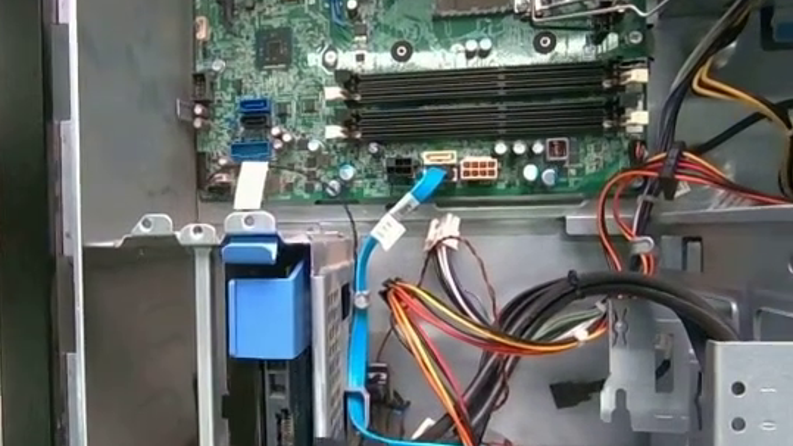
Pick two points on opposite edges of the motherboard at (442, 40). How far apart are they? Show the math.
Actual span: about 24.6 cm
Opposite edges: (194, 40), (649, 40)
Span in pixels = 649 - 194 = 455 px
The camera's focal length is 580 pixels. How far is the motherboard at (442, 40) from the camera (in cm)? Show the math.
Depth = focal length * actual span / span in pixels = 580 * 24.6 / 455 = 31.4 cm
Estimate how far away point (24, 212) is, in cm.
18.7
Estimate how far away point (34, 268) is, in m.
0.19
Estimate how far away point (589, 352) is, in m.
0.32
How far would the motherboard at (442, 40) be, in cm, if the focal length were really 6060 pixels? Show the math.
Depth = focal length * actual span / span in pixels = 6060 * 24.6 / 455 = 327.6 cm
